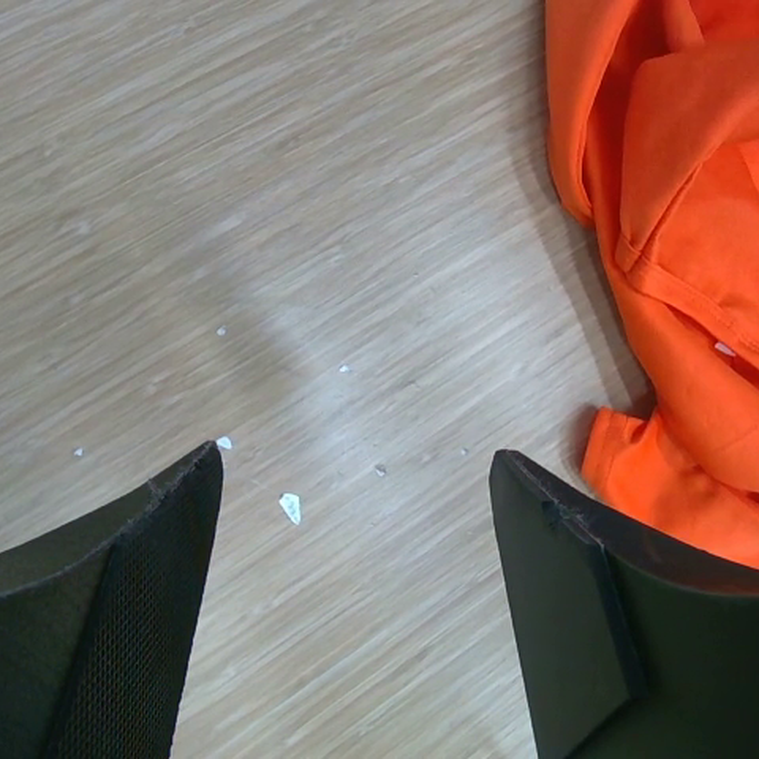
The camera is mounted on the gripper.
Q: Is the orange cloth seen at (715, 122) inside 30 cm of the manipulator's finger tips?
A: Yes.
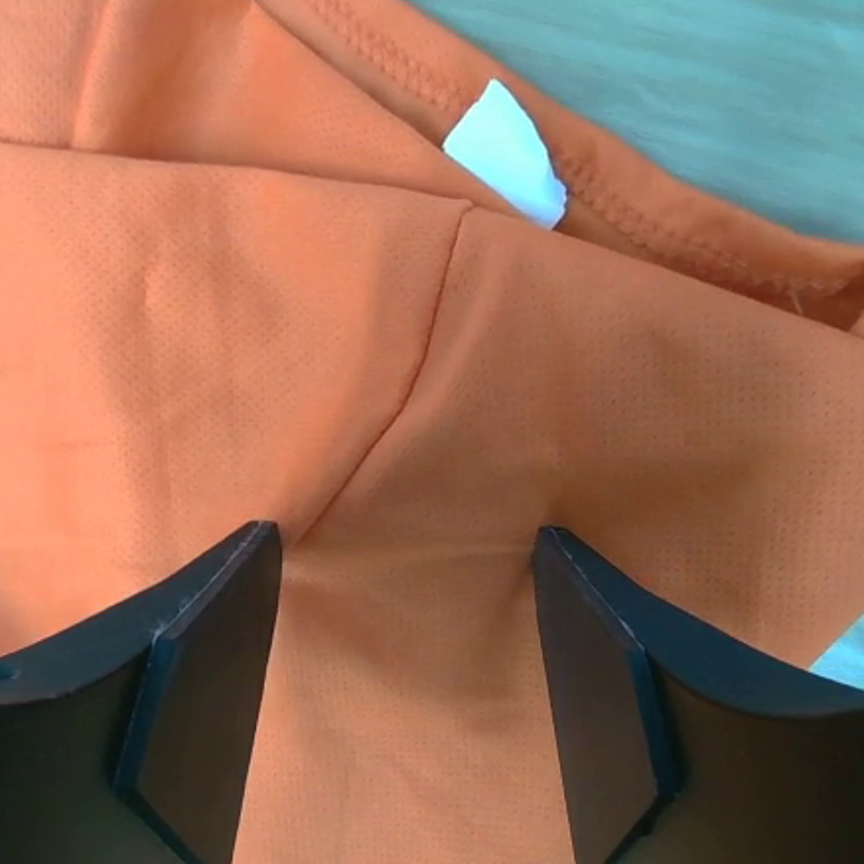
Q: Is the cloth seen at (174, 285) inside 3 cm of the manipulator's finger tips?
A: No.
